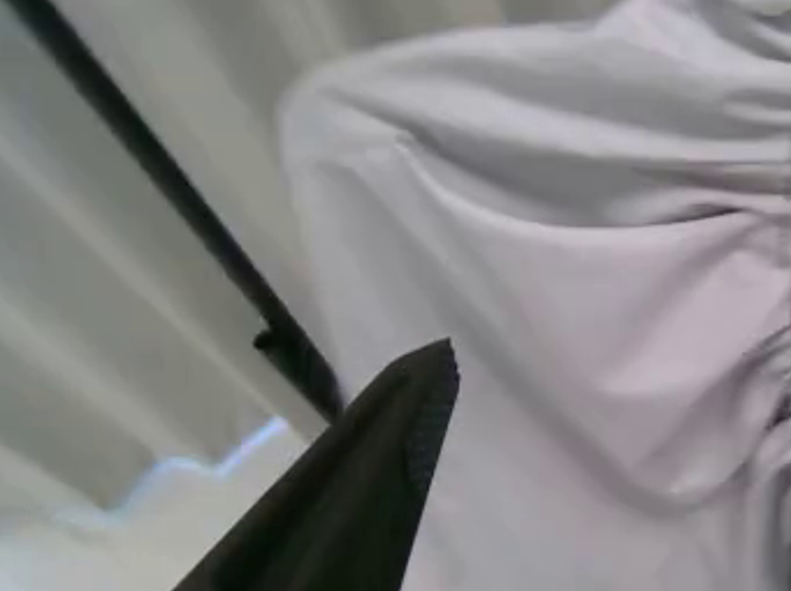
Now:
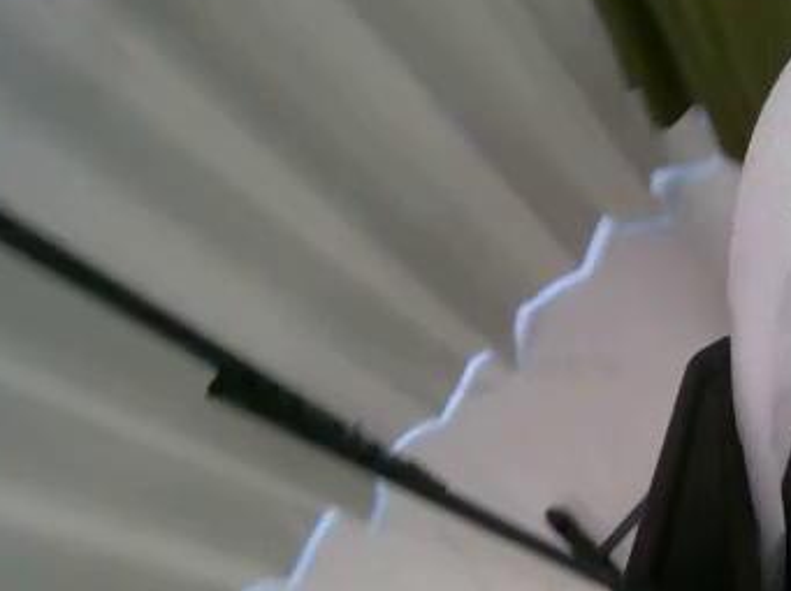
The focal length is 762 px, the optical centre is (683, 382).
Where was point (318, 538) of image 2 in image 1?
[260, 441]
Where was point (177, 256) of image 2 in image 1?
[253, 154]
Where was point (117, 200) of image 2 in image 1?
[224, 88]
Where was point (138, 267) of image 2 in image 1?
[213, 150]
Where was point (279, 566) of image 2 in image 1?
[210, 450]
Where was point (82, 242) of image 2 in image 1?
[176, 110]
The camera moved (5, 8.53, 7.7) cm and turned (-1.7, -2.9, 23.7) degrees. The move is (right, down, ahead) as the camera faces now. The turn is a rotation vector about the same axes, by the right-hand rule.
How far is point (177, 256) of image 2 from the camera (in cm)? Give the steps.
Match in image 1: (253, 154)
Lens distortion: too large to triangulate
Depth ≈ 110.2 cm
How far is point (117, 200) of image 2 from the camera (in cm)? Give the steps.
Match in image 1: (224, 88)
Lens distortion: too large to triangulate
Depth ≈ 101.9 cm
